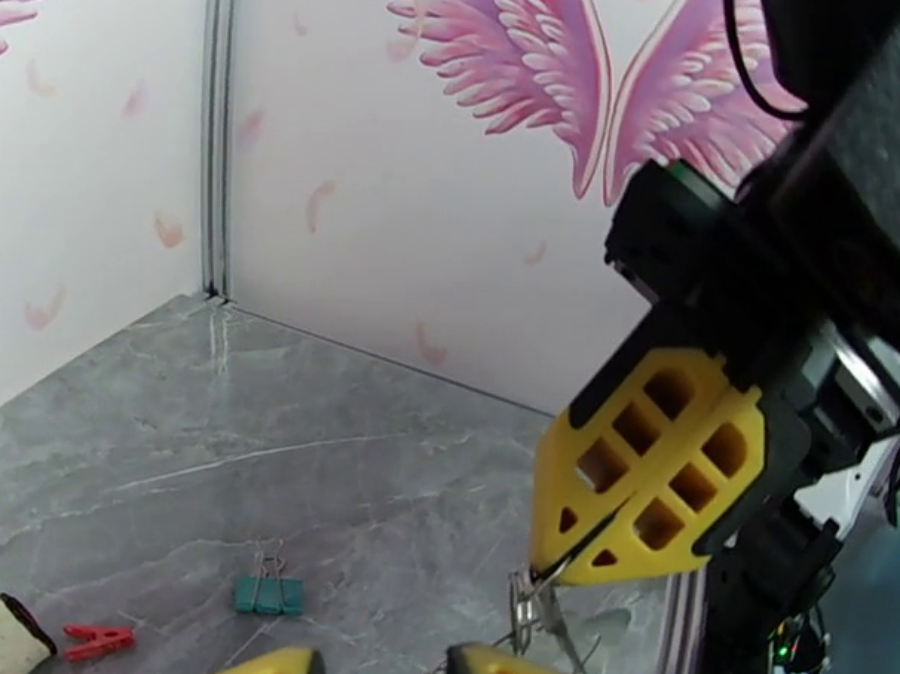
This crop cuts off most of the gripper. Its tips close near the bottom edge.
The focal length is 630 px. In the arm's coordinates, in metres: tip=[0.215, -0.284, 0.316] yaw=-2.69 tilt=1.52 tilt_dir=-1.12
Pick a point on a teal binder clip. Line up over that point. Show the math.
Teal binder clip: pixel (260, 591)
Where the gripper would land: below the picture
Error right in the picture ≈ -0.071 m
Error up in the picture ≈ 0.240 m
Picture right, in the arm's axes = (cos(yaw), sin(yaw)) = (cos(-2.69), sin(-2.69)) = (-0.900, -0.436)
Picture up, in the arm's axes = (-sin(yaw), cos(yaw)) = (0.436, -0.900)
Move = error right × picture right + error up × picture up = -0.071 × (-0.900, -0.436) + 0.240 × (0.436, -0.900) = (0.169, -0.185) m
Goal = tip + move = (0.215, -0.284) + (0.169, -0.185) = (0.384, -0.469) m
Distance to move = √(0.169² + (-0.185)²) = 0.251 m
Lined up to begin with (within 0.02 m)? 0.251 ≥ 0.02, so no
